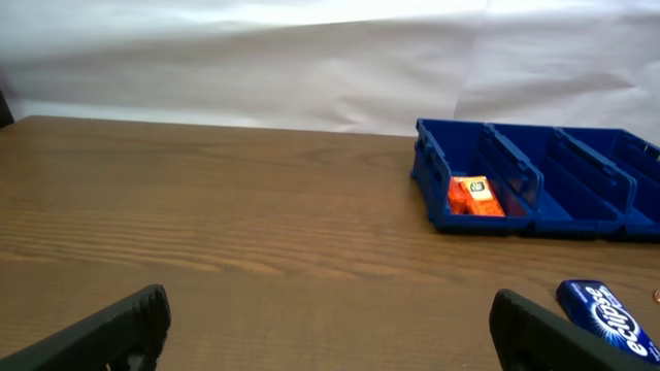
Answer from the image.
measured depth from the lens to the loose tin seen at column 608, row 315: 0.268 m
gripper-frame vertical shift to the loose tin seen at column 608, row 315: 0.139 m down
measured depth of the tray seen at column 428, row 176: 0.413 m
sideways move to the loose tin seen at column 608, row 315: 0.223 m right
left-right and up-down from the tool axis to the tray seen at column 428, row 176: 0.110 m right / 0.100 m down
